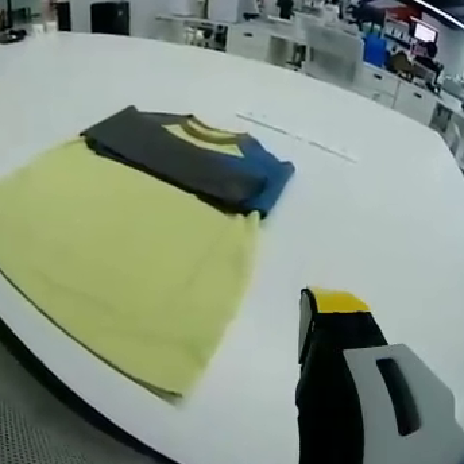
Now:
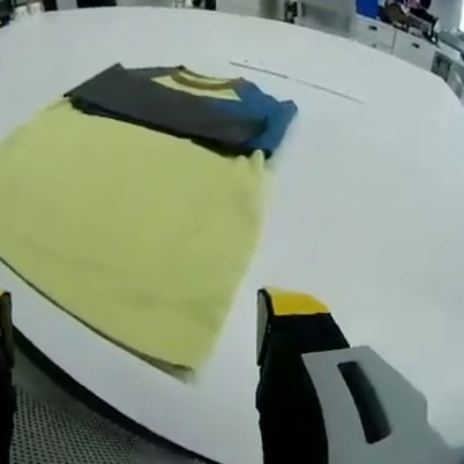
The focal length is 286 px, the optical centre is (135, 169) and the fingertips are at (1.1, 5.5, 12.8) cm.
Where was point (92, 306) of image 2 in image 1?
[98, 338]
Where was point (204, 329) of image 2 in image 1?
[194, 364]
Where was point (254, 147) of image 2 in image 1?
[251, 207]
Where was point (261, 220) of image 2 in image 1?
[251, 275]
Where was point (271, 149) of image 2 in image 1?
[267, 209]
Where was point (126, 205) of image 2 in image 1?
[132, 252]
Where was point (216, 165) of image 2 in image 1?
[216, 222]
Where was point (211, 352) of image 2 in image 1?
[199, 383]
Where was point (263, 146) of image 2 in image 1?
[260, 206]
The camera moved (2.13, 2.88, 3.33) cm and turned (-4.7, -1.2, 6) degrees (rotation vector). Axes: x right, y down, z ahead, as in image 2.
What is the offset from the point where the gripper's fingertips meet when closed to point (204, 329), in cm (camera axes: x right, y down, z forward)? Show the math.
In image 1: (194, 364)
Lens distortion: too large to triangulate
Depth ≈ 17.3 cm
Right of the camera ≈ 4.8 cm
Down from the camera ≈ 11.2 cm
From the fingertips = (right, down, depth) - fingertips = (4.8, 11.2, 17.3) - (1.1, 5.5, 12.8) = (3.7, 5.7, 4.5) cm
Between the fingers? no
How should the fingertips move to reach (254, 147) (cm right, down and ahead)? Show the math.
In image 1: (251, 207)
Lens distortion: too large to triangulate
Depth ≈ 30.4 cm
Right of the camera ≈ 13.5 cm
Down from the camera ≈ -2.5 cm
From the fingertips = (right, down, depth) - fingertips = (13.5, -2.5, 30.4) - (1.1, 5.5, 12.8) = (12.4, -8.0, 17.6) cm
Between the fingers? no
